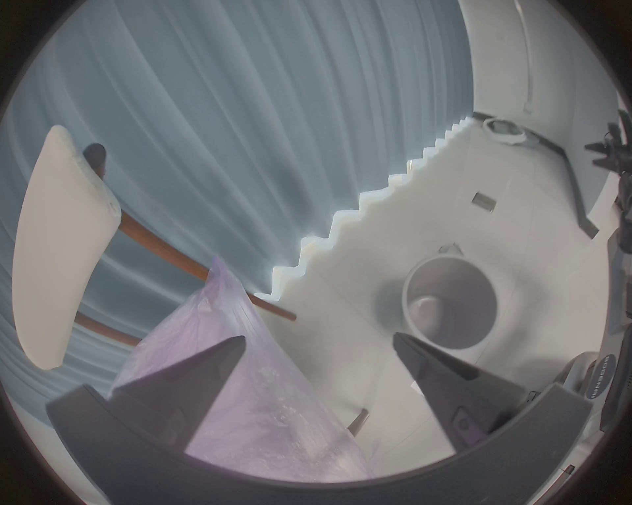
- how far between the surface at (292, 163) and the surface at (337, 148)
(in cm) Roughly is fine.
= 22
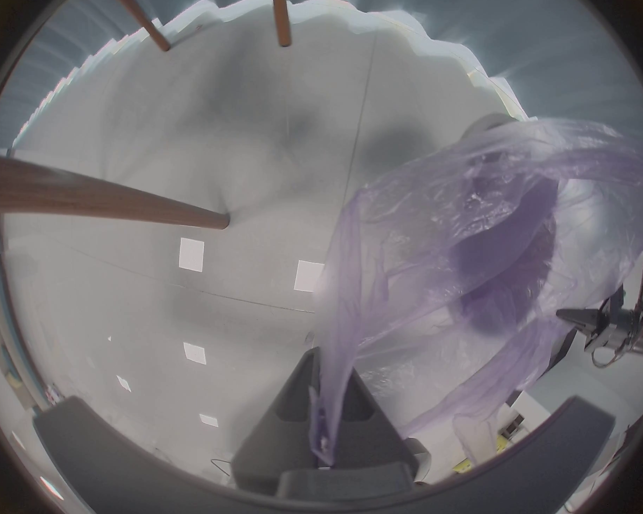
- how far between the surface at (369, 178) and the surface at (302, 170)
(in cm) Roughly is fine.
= 13
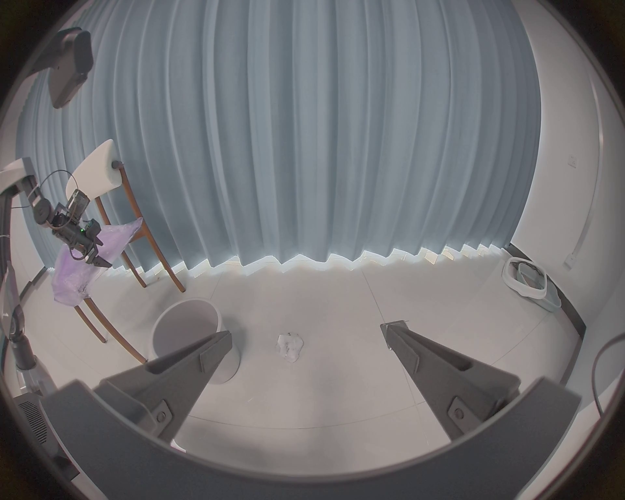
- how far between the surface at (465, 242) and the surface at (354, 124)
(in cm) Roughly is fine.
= 108
